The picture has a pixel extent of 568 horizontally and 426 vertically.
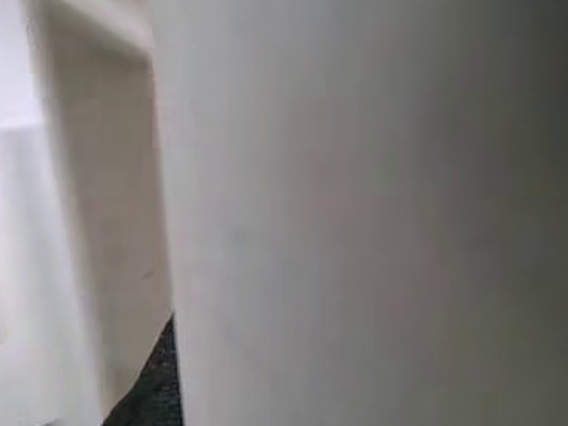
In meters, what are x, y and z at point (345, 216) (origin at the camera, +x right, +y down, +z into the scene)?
(0.005, 0.000, 0.050)

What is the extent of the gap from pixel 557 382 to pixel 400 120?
25mm

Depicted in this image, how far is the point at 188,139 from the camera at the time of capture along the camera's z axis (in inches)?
2.19

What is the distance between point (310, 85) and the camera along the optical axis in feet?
0.158

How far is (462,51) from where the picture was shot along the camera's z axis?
0.147 feet

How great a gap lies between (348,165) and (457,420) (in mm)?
24

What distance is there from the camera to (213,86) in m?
0.052

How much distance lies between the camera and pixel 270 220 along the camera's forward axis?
52 millimetres

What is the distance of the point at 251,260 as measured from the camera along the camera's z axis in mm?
54

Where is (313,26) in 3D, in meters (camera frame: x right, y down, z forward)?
(0.002, -0.014, 0.047)

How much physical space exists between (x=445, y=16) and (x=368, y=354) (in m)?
0.027

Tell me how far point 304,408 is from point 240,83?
28 mm

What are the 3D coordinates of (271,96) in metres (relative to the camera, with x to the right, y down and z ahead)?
(-0.001, -0.009, 0.050)

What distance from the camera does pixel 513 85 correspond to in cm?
4.5

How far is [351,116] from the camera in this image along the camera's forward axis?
0.156 ft

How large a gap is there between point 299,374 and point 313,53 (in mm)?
27

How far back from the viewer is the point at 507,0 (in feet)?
0.146
